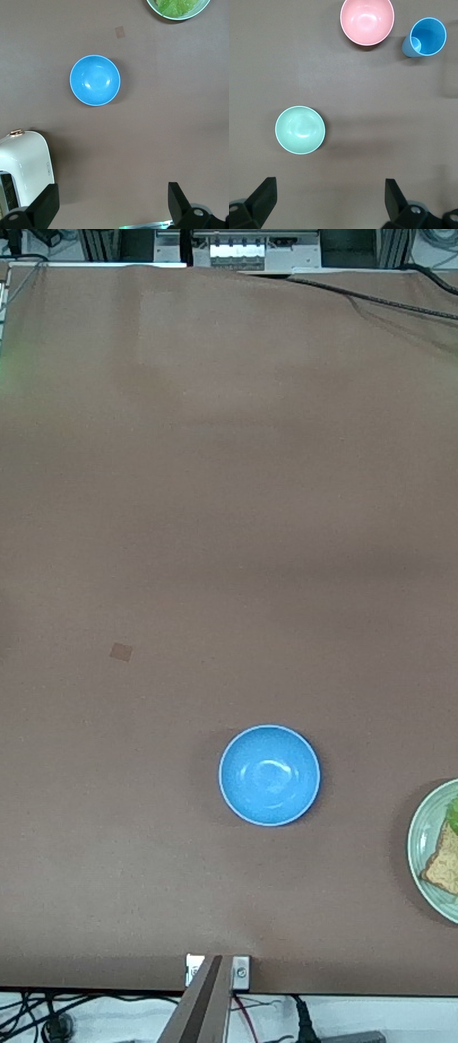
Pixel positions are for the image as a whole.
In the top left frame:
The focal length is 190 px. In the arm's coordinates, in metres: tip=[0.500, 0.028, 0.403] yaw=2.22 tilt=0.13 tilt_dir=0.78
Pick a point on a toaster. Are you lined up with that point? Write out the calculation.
Toaster: at (15, 166)
Where the gripper would land: (120, 108)
Error right in the picture ≈ -0.244 m
Error up in the picture ≈ -0.105 m
Picture right, in the arm's axes = (cos(yaw), sin(yaw)) = (cos(2.22), sin(2.22)) = (-0.605, 0.797)
Picture up, in the arm's axes = (-sin(yaw), cos(yaw)) = (-0.797, -0.605)
Move = error right * picture right + error up * picture up = -0.244 * (-0.605, 0.797) + (-0.105) * (-0.797, -0.605) = (0.231, -0.131) m
New position = tip + move = (0.500, 0.028) + (0.231, -0.131) = (0.731, -0.103) m
Distance to move = sqrt(0.231^2 + (-0.131)^2) = 0.266 m
Lined up (within 0.02 m)? 0.266 >= 0.02, so no
